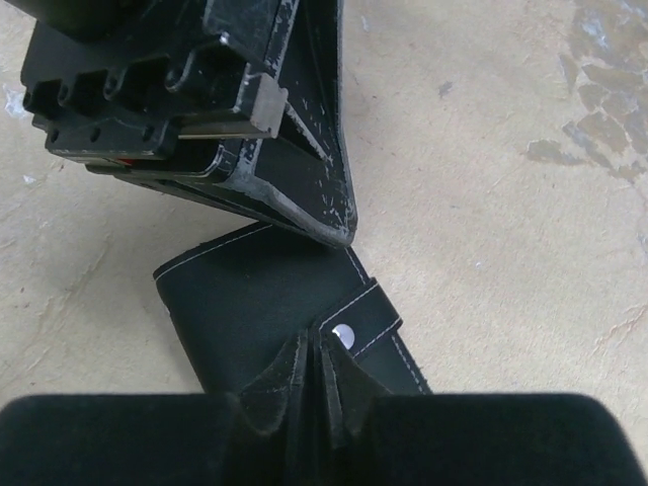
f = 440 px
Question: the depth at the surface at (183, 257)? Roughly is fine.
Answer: 160 mm

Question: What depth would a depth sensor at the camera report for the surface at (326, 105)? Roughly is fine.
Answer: 136 mm

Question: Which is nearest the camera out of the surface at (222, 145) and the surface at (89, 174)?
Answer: The surface at (222, 145)

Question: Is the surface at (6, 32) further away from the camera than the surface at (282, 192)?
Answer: Yes

